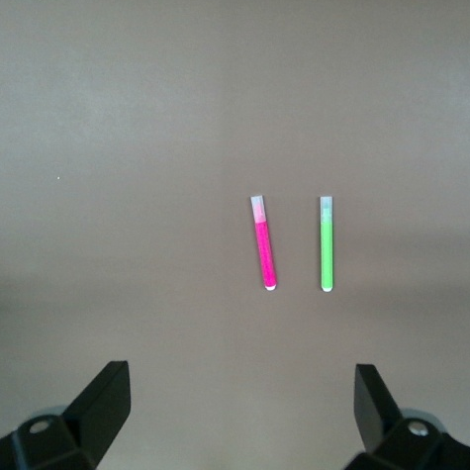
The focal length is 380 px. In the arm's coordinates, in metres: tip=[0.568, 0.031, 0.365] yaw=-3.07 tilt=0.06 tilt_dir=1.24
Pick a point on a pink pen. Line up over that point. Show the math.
Pink pen: pixel (265, 256)
Going straight down, the gripper lands at: (267, 232)
Offset right in the image ≈ -0.002 m
Offset up in the image ≈ -0.034 m
Image right, in the arm's axes = (cos(yaw), sin(yaw)) = (cos(-3.07), sin(-3.07)) = (-0.997, -0.072)
Image up, in the arm's axes = (-sin(yaw), cos(yaw)) = (0.072, -0.997)
Move = offset right × image right + offset up × image up = -0.002 × (-0.997, -0.072) + (-0.034) × (0.072, -0.997) = (0.000, 0.034) m
New position = tip + move = (0.568, 0.031) + (0.000, 0.034) = (0.568, 0.065) m
Distance to move = √(0.000² + 0.034²) = 0.034 m
Lined up before the move (within 0.02 m)? 0.034 ≥ 0.02, so no
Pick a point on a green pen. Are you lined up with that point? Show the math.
Green pen: pixel (325, 200)
Going straight down, the gripper lands at: (267, 232)
Offset right in the image ≈ 0.078 m
Offset up in the image ≈ 0.044 m
Image right, in the arm's axes = (cos(yaw), sin(yaw)) = (cos(-3.07), sin(-3.07)) = (-0.997, -0.072)
Image up, in the arm's axes = (-sin(yaw), cos(yaw)) = (0.072, -0.997)
Move = offset right × image right + offset up × image up = 0.078 × (-0.997, -0.072) + 0.044 × (0.072, -0.997) = (-0.075, -0.049) m
New position = tip + move = (0.568, 0.031) + (-0.075, -0.049) = (0.493, -0.018) m
Distance to move = √((-0.075)² + (-0.049)²) = 0.090 m
Lined up (within 0.02 m)? 0.090 ≥ 0.02, so no
